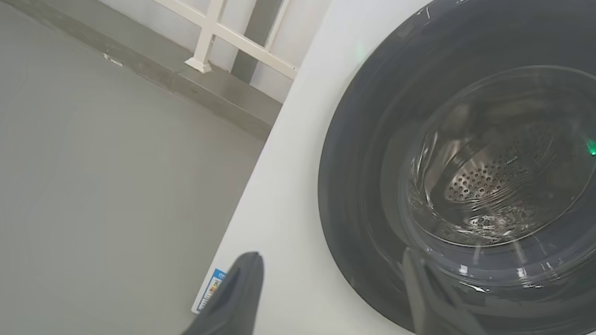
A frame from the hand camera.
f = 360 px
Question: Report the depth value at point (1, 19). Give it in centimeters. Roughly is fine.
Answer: 108 cm

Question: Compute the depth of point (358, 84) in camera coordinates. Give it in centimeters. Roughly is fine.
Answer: 37 cm

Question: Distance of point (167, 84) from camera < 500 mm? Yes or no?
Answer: no

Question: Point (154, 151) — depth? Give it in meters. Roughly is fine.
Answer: 0.92 m

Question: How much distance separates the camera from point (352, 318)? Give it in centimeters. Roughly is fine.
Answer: 55 cm

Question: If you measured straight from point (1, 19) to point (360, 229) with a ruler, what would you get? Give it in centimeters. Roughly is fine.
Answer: 118 cm

